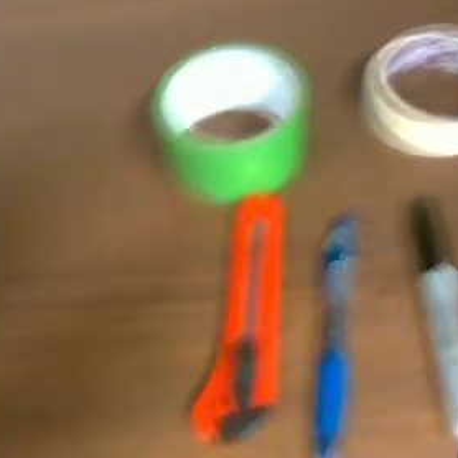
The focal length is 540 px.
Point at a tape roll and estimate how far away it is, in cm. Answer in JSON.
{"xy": [239, 76], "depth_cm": 35.3}
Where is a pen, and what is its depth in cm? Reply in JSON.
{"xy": [440, 275], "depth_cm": 29.7}
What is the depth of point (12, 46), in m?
0.450
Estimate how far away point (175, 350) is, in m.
0.296
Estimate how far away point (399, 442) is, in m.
0.260
